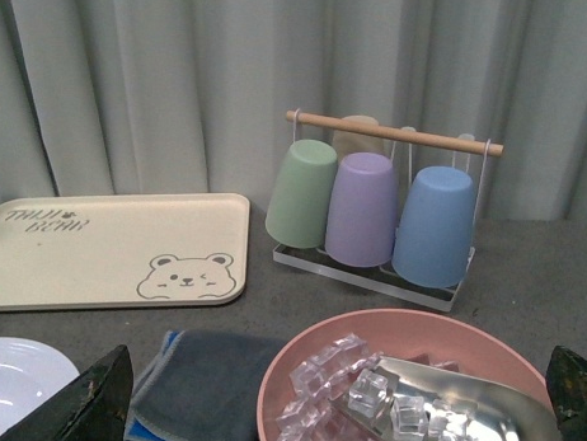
Query: What distance is point (360, 408) from the camera at?
A: 85 mm
B: 352 mm
C: 173 mm
Result: B
Query: What distance is point (168, 266) from the camera at?
A: 639 mm
B: 118 mm
C: 207 mm
D: 364 mm
Result: A
Query: What distance is point (47, 252) from the camera at?
A: 667 mm
B: 440 mm
Result: A
Query: What distance is point (357, 386) from the camera at?
A: 782 mm
B: 361 mm
Result: B
Query: What distance is point (441, 242) from the camera at?
A: 998 mm
B: 2008 mm
C: 496 mm
Result: C
Query: What distance is point (552, 23) from the camera at?
A: 340 mm
B: 674 mm
Result: B
Query: Quick one: depth of point (380, 295)?
A: 1252 mm
B: 595 mm
Result: B
